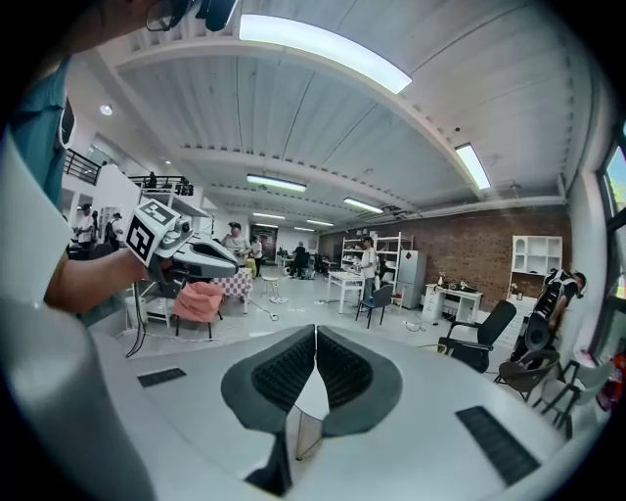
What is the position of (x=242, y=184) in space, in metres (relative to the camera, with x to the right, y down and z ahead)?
(-2.179, -2.063, 3.976)

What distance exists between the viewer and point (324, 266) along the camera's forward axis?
6837mm

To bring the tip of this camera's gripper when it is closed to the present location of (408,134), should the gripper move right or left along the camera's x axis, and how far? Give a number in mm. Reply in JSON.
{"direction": "right", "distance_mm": 1337}

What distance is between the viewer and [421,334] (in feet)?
7.239

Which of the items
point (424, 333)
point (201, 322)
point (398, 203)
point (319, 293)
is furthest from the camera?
point (319, 293)

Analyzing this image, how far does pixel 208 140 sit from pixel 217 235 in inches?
190.18

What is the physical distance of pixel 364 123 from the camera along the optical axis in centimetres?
156.0

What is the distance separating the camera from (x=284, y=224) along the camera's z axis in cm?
618.3

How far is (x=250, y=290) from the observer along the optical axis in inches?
102.94

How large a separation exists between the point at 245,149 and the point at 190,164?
1511 mm

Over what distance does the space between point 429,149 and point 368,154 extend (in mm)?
1025

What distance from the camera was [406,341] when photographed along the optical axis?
203.7 centimetres

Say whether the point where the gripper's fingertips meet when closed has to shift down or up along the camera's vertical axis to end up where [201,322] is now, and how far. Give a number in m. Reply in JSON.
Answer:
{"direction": "down", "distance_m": 1.105}

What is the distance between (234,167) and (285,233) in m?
3.649

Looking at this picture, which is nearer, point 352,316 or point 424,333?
point 424,333

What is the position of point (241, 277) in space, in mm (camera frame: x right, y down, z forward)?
(-1364, 461, 2575)

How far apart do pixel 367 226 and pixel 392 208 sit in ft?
5.590

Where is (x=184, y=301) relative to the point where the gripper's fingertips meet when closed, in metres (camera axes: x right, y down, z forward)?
(-1.705, 0.595, 1.419)

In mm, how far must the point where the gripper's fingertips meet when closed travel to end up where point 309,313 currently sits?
3179

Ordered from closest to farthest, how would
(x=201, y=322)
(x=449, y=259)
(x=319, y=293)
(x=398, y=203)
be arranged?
(x=201, y=322), (x=449, y=259), (x=398, y=203), (x=319, y=293)

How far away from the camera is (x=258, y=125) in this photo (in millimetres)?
1726

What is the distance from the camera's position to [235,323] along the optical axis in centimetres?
221.0

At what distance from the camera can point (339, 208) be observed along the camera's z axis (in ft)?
17.997

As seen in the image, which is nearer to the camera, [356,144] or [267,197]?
[356,144]

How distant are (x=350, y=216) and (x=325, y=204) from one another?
1420 millimetres

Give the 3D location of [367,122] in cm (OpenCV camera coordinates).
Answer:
(70.6, -173.3, 153.3)

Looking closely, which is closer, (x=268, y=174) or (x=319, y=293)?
(x=268, y=174)
